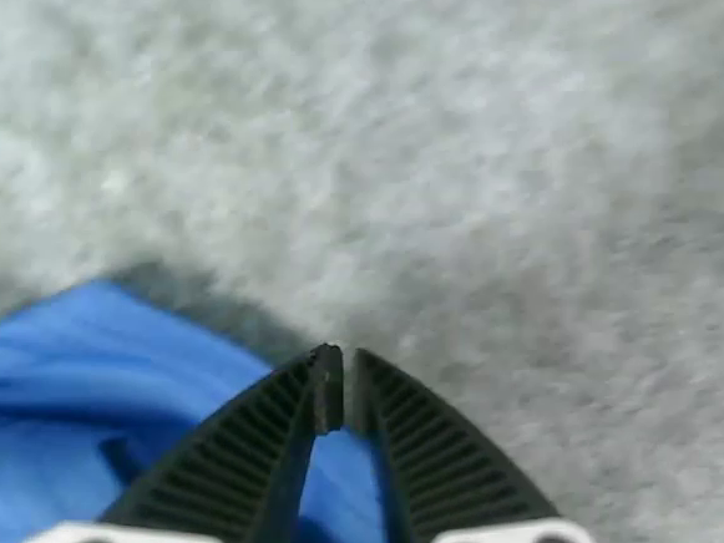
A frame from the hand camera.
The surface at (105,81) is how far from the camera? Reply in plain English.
I'd say 0.106 m.
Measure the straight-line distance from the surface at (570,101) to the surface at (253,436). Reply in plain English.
Best guess: 0.087 m.
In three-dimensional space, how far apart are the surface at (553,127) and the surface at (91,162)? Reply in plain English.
My estimate is 0.091 m.
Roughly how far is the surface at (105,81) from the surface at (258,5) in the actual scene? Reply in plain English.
~0.032 m
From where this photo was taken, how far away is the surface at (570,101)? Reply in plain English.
Somewhere near 0.110 m.
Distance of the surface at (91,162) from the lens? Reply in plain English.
It's 0.111 m away.
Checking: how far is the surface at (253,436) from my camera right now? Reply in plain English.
About 0.098 m.
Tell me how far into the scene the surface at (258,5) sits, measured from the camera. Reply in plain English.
Maybe 0.102 m.
